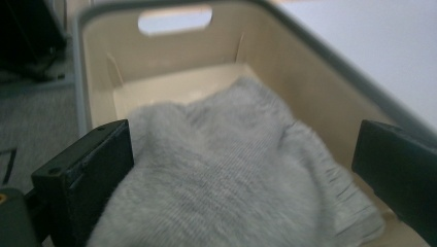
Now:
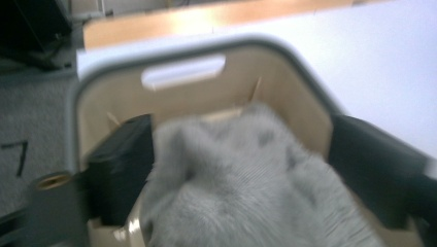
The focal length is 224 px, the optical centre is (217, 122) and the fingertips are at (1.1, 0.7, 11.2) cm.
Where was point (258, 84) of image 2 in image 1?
[242, 39]
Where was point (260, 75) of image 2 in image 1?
[244, 29]
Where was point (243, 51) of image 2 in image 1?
[228, 3]
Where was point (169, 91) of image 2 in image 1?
[162, 39]
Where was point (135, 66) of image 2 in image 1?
[132, 8]
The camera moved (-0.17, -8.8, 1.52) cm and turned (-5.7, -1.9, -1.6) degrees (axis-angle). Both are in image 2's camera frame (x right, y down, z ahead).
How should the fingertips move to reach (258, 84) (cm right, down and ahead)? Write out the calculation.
Match in image 1: (242, 39)
Lens distortion: small
Corrected for the turn = (242, 39) rotated by (5.7, 1.9, 1.6) degrees = (254, 13)
Disparity in y = 13 - 84 = -71 px
Pixels from centre = 13 - 122 = -109 px
Depth = (focal length * move down - pixels from centre * move ahead) / disparity = (224 * (-8.8) - (-109) * 1.52) / (-71) = (-1971.2 - (-165.68)) / (-71) = -1805.52 / (-71) = 25.4 cm
Right of the camera = (x - centre x) * depth / focal length = (258 - 217) * 25.4 / 224 = 4.6 cm
Down from the camera = (y - centre y) * depth / focal length = (84 - 122) * 25.4 / 224 = -4.3 cm
Offset = (right, down, depth) - fingertips = (4.6, -4.3, 25.4) - (1.1, 0.7, 11.2) = (3.5, -5.0, 14.2) cm
Is that point where the fingertips would close? no
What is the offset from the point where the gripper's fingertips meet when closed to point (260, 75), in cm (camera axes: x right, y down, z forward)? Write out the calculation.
Match in image 1: (244, 29)
Lens distortion: small
Corrected for the turn = (244, 29) rotated by (5.7, 1.9, 1.6) degrees = (256, 2)
Disparity in y = 2 - 75 = -73 px
Pixels from centre = 2 - 122 = -120 px
Depth = (focal length * move down - pixels from centre * move ahead) / disparity = (224 * (-8.8) - (-120) * 1.52) / (-73) = (-1971.2 - (-182.4)) / (-73) = -1788.8 / (-73) = 24.5 cm
Right of the camera = (x - centre x) * depth / focal length = (260 - 217) * 24.5 / 224 = 4.7 cm
Down from the camera = (y - centre y) * depth / focal length = (75 - 122) * 24.5 / 224 = -5.1 cm
Offset = (right, down, depth) - fingertips = (4.7, -5.1, 24.5) - (1.1, 0.7, 11.2) = (3.6, -5.8, 13.3) cm
Is that point where the fingertips would close? no
